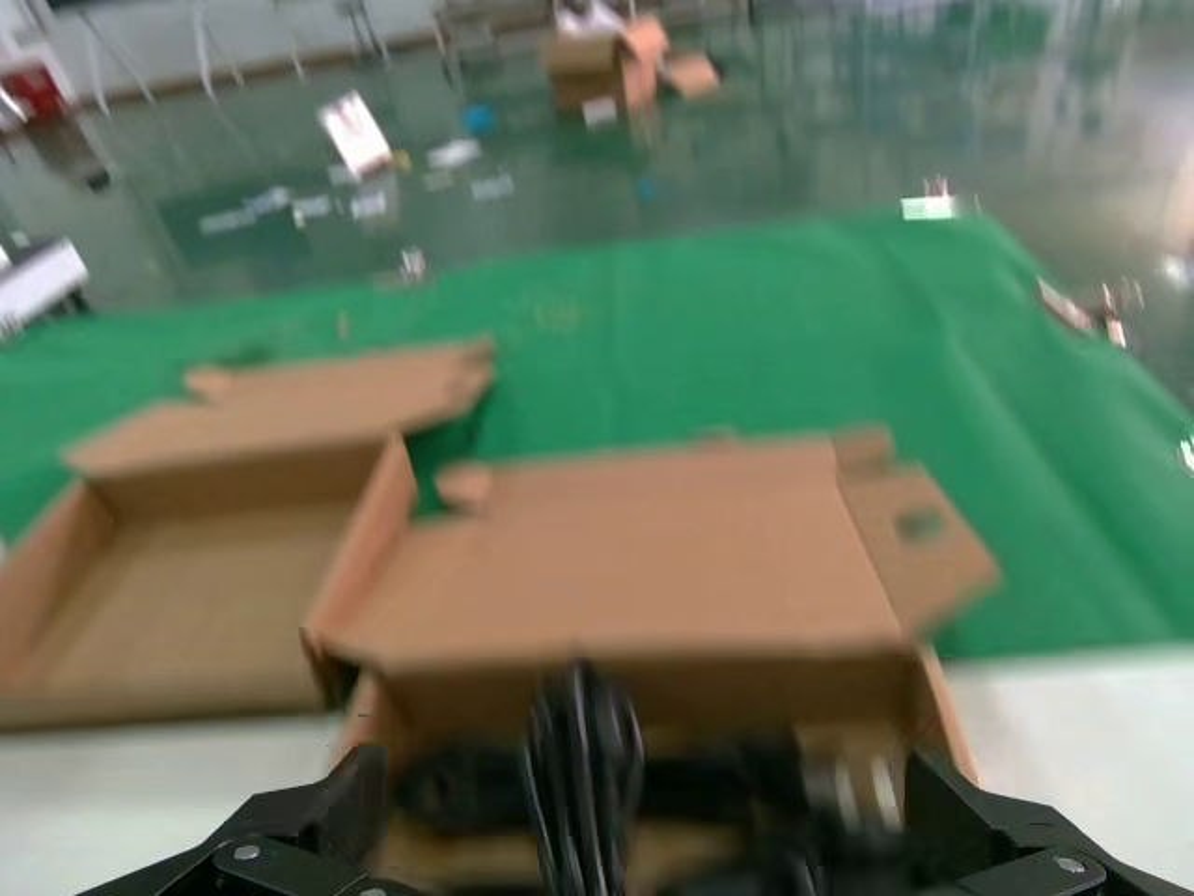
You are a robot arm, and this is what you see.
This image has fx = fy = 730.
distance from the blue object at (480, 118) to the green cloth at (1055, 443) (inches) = 189.4
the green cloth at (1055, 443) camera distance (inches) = 18.4
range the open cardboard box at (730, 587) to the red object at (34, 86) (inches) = 352.6
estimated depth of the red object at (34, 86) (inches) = 263.6
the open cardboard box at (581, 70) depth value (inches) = 162.2
